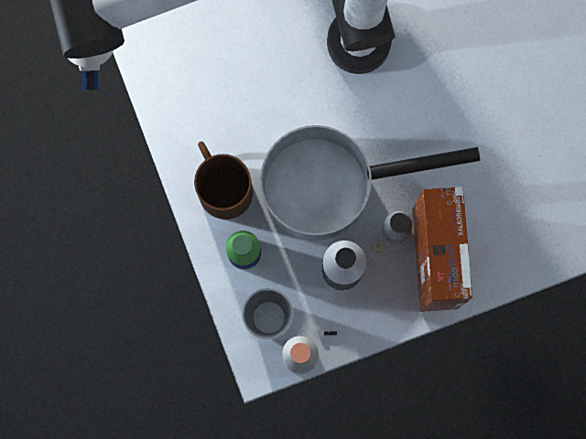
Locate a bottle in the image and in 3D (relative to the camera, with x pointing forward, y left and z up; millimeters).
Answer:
[343,265], at (2380, -74, -67)

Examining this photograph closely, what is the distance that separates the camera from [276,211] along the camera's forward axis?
8.489ft

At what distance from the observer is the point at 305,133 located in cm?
254.7

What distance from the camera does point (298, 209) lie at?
101.88 inches

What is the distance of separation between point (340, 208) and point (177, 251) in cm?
92.9

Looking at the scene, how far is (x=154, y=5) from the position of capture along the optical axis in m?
1.995

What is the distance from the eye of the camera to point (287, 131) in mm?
2608

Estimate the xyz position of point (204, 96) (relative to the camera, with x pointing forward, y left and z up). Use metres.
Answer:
(2.615, 0.141, 0.196)

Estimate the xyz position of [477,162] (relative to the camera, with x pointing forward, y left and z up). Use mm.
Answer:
(2600, -292, 91)

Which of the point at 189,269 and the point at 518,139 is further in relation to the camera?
the point at 189,269

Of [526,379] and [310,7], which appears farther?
[526,379]

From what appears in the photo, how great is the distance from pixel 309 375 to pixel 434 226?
0.352 meters

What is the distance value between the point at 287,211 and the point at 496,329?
98.1 centimetres

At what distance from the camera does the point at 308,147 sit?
8.531 ft

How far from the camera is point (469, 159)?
8.134ft

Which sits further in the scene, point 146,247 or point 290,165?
point 146,247

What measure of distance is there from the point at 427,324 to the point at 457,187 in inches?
11.40

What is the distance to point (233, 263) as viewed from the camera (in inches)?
100.15
